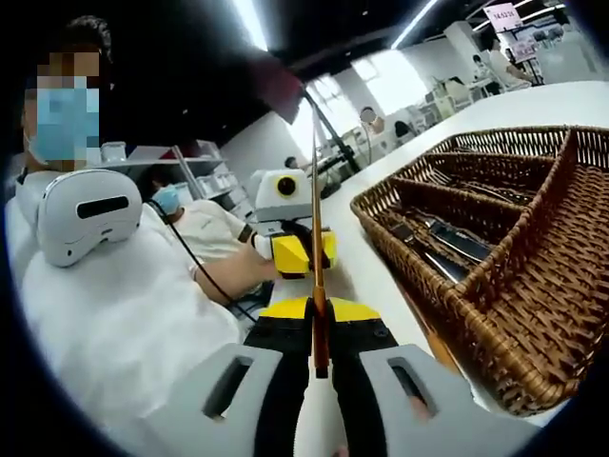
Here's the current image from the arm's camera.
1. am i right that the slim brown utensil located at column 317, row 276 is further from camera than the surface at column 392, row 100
No.
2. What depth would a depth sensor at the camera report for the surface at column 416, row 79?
3.12 m.
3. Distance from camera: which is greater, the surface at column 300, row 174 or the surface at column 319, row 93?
The surface at column 319, row 93.
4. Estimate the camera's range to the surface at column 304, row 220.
0.25 m.
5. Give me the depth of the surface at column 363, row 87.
3.28 m.
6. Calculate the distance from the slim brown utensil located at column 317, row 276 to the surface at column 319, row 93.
4.00 m.
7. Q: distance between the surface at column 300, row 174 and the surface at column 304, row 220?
0.06 m.
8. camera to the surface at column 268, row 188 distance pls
0.24 m.
